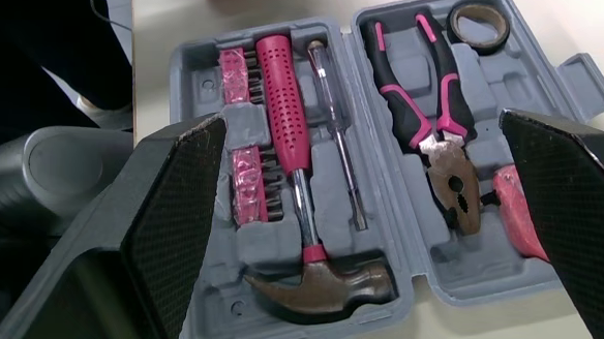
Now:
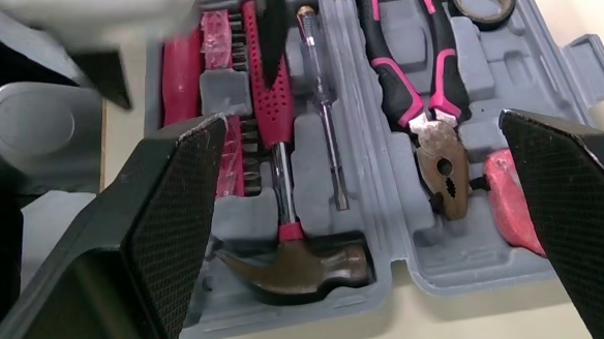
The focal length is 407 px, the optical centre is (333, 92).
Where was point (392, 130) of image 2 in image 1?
[404, 152]
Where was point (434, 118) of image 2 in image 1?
[443, 138]
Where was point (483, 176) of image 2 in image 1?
[493, 191]
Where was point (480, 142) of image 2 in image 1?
[487, 159]
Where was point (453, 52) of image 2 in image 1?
[455, 76]
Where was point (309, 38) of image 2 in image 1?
[320, 70]
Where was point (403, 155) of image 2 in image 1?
[416, 175]
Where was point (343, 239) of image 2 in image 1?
[365, 258]
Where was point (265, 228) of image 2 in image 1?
[289, 251]
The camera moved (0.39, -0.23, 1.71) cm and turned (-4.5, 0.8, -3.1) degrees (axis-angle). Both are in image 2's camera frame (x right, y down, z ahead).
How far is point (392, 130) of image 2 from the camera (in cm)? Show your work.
In image 1: (404, 152)
Lens distortion: small
Corrected for the turn = (404, 152) rotated by (4.5, -0.8, 3.1) degrees = (395, 123)
Shift in y = 123 - 130 = -7 px, too small to triangulate
Depth ≈ 23.1 cm
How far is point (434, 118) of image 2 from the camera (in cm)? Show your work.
In image 1: (443, 138)
Lens distortion: small
Corrected for the turn = (443, 138) rotated by (4.5, -0.8, 3.1) degrees = (434, 111)
Shift in y = 111 - 118 = -7 px, too small to triangulate
Depth ≈ 23.0 cm
